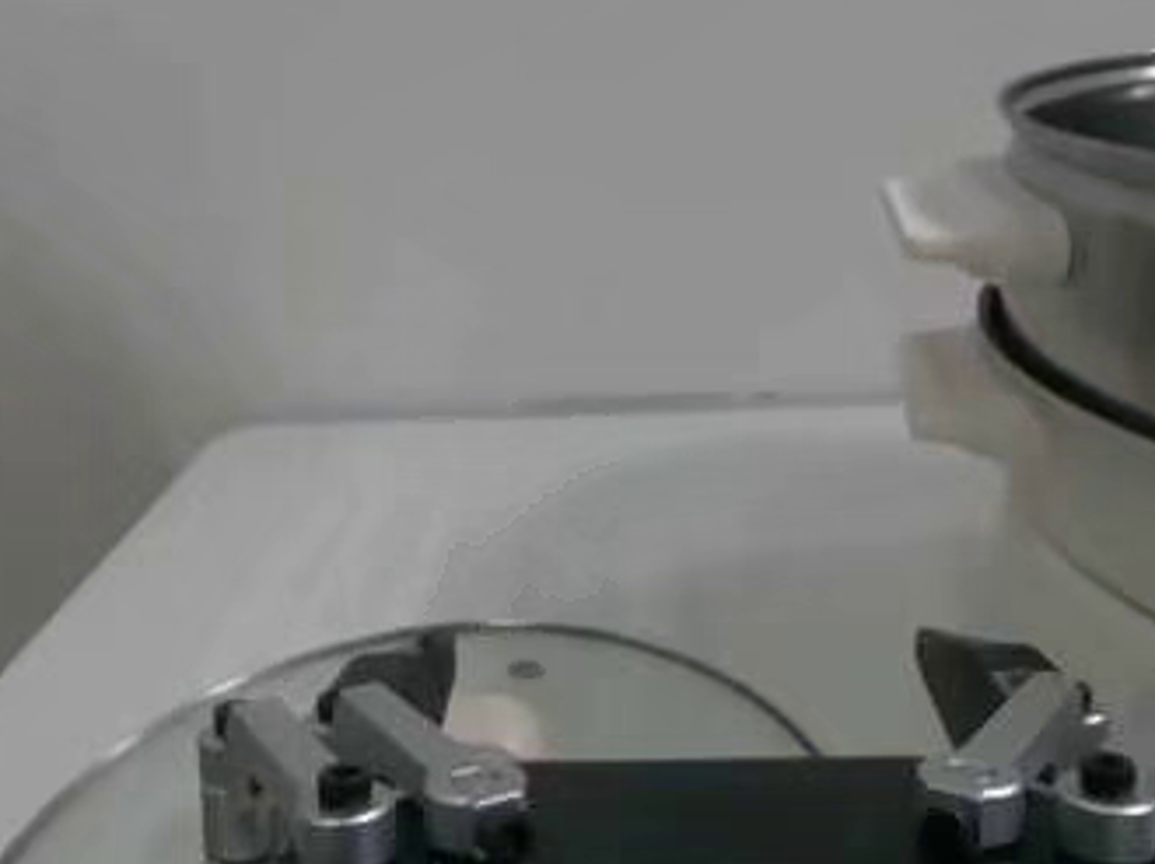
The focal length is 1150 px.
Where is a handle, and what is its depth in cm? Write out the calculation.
Position in the image: (964, 215)
Edges: (890, 222), (1062, 222)
Span in the image = 1062 - 890 = 172 px
Physical span ≈ 4.8 cm
Distance = focal length · physical span / span in the image = 1150 · 4.8 / 172 = 32.1 cm
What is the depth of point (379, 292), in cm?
69.1
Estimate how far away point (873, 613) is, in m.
0.494
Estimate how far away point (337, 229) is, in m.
0.678
